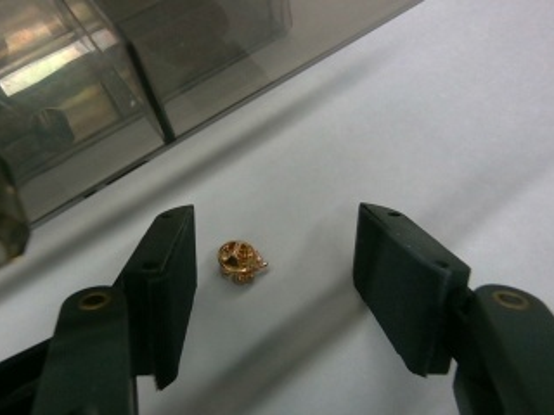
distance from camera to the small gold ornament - 11 cm
